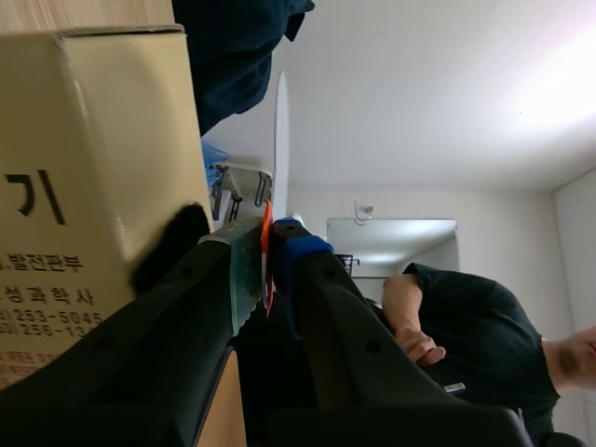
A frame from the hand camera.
Camera-to-point (556, 259) range, in m? Tell me briefly.
The distance between the lens and point (556, 259) is 2.39 m.
which of the fur at (172, 247) and the box at (102, 167) does the camera see from farther away
Answer in a sentence.
Out of the fur at (172, 247) and the box at (102, 167), the one further from the camera is the fur.
Is it more than 0.36 m from the camera to point (198, 192)? Reply YES or NO.
NO
depth from camera for point (374, 158)
Give it in m. Tell me briefly.
Point (374, 158) appears at a camera distance of 2.15 m.
Tell me the distance between the box at (102, 167) and point (401, 238). Give it in m. Answer in a sentence.
Going straight from the box at (102, 167) to point (401, 238) covers 2.83 m.
Camera-to-point (553, 298) range, in m? Tell me briefly.
The depth of point (553, 298) is 2.34 m.
State how much farther from the camera point (401, 238) is than point (539, 306). Give it in m. Answer in a sentence.
The depth gap between point (539, 306) and the farther point (401, 238) is 0.48 m.
